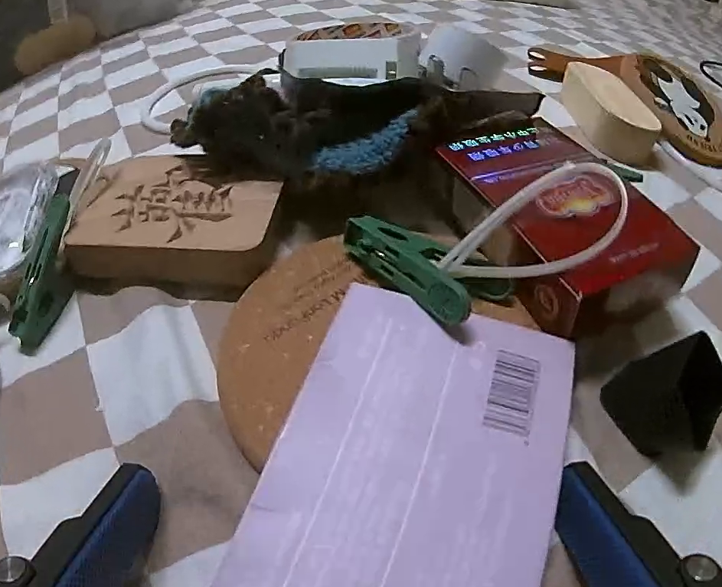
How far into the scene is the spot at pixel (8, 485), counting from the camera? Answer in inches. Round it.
4

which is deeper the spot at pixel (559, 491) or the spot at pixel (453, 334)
spot at pixel (453, 334)

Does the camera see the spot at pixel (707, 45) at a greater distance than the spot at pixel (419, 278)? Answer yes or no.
Yes

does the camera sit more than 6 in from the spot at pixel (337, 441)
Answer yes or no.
No

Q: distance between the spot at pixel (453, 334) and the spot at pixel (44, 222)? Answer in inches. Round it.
6

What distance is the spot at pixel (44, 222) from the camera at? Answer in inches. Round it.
5

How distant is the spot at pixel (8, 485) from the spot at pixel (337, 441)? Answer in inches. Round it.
4

